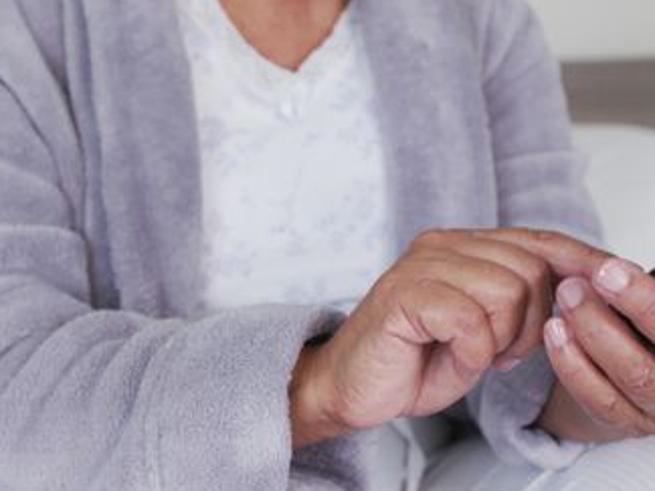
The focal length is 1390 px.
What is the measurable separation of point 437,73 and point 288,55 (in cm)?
12

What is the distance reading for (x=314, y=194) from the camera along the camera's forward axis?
107 cm

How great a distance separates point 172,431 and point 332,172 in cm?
37

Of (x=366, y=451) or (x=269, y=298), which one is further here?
(x=269, y=298)

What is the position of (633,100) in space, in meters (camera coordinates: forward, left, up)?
(1.82, -0.40, 0.19)

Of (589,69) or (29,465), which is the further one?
(589,69)

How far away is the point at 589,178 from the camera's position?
5.28 feet

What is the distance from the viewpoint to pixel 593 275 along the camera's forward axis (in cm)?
74

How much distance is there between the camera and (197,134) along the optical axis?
1.00 metres

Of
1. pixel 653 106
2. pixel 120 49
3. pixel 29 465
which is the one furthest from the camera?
pixel 653 106

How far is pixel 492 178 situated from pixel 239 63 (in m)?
0.22

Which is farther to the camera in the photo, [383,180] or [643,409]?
[383,180]

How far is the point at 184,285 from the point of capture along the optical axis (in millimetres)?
986

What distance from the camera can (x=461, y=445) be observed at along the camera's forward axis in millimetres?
1094

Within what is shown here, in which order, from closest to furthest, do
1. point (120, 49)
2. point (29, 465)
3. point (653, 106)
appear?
point (29, 465), point (120, 49), point (653, 106)

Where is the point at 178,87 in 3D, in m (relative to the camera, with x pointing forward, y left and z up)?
(1.00, 0.11, 0.11)

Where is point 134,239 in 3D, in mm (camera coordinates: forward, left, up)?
(967, 134, 4)

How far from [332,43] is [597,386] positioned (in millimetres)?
425

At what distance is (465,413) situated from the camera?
1.09 metres

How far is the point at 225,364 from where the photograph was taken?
30.1 inches

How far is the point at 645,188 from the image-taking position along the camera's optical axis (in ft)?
5.16

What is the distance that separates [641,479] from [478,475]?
0.56 ft

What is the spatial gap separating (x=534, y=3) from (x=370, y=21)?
2.66ft
